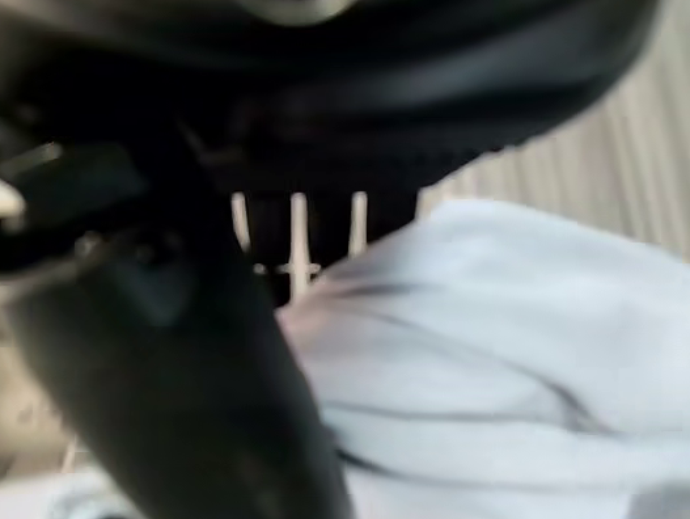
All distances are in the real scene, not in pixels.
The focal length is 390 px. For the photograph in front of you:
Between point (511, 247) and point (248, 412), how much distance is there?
0.093 meters

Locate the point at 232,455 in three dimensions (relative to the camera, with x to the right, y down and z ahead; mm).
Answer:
(-19, 34, 66)

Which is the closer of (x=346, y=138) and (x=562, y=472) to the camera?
(x=346, y=138)

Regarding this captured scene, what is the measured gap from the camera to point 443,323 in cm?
10.8

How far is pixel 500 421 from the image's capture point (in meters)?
0.109

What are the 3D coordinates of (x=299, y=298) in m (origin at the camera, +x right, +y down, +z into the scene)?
(-0.013, 0.011, 0.110)

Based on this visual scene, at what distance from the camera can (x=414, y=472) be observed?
99 millimetres

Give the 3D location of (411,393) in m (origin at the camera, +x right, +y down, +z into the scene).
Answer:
(0.017, 0.034, 0.099)

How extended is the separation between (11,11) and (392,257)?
88 millimetres

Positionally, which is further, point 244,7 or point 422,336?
point 422,336

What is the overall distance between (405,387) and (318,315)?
0.094ft

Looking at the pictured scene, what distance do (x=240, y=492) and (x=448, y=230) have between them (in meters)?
0.084

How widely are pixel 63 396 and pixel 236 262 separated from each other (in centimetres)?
3.4

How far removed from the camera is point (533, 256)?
12.6 centimetres

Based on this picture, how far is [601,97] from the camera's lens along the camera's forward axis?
0.072 metres

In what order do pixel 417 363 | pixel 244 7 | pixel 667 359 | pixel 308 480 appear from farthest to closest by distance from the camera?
pixel 667 359, pixel 417 363, pixel 308 480, pixel 244 7

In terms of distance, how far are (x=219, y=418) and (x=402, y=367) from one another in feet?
0.168

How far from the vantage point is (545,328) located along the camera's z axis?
0.123m

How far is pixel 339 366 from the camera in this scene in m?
0.096

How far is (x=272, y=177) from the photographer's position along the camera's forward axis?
0.256 feet

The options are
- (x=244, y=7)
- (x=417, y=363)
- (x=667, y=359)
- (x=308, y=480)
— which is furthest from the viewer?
(x=667, y=359)

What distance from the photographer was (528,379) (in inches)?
4.58

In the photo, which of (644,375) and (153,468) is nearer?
(153,468)
